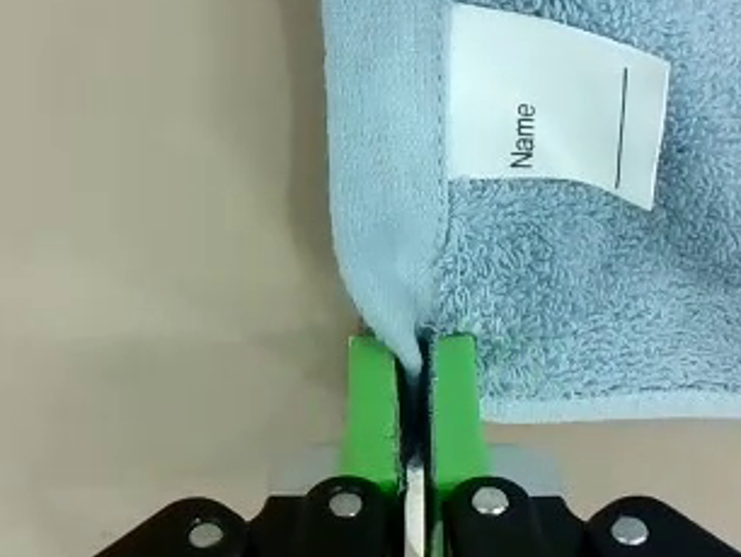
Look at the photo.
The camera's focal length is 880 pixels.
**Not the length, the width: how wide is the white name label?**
Roughly 1.0 inches

